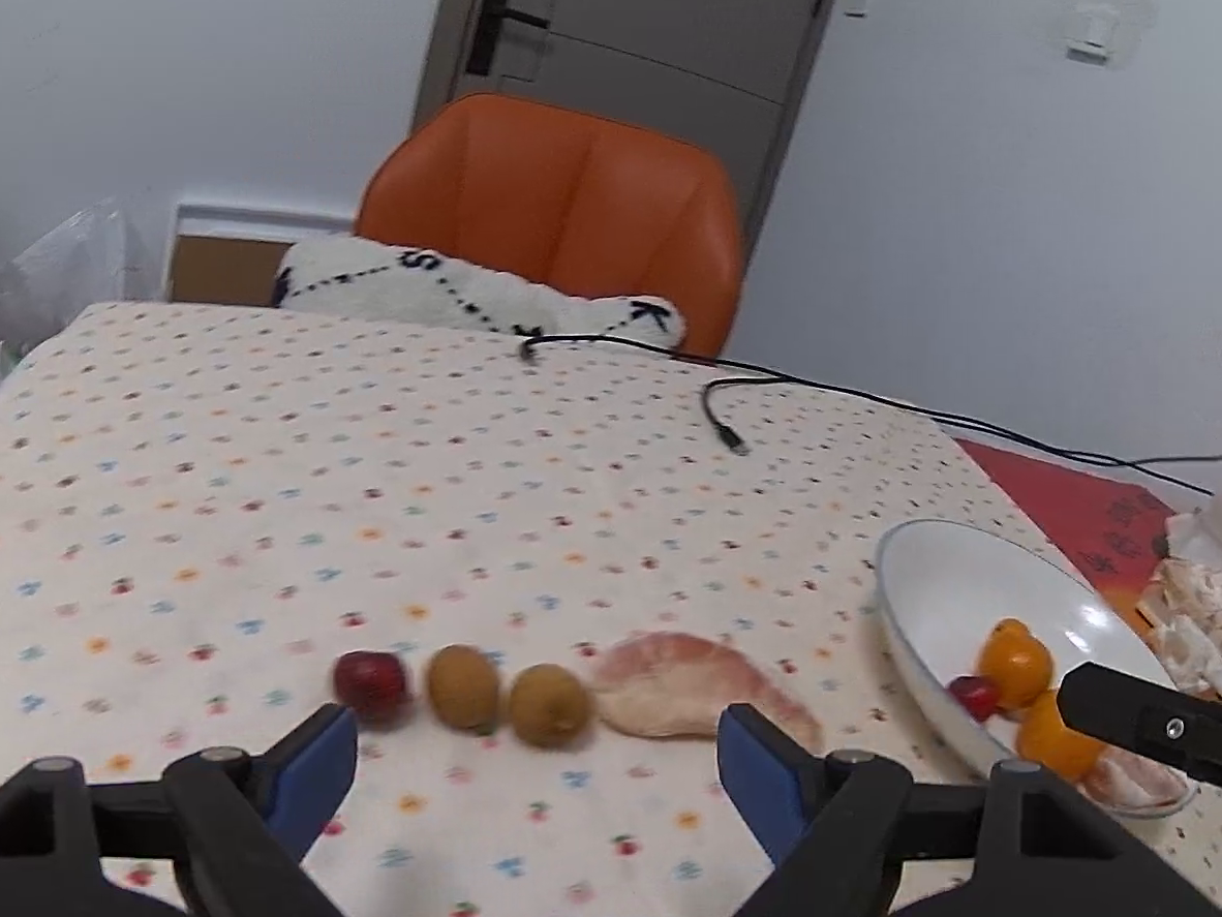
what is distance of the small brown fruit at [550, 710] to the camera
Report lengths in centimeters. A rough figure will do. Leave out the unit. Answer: 23
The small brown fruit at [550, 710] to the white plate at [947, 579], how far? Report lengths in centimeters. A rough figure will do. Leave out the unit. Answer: 25
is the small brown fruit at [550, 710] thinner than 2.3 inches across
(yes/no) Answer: yes
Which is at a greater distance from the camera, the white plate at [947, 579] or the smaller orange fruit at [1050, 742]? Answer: white plate
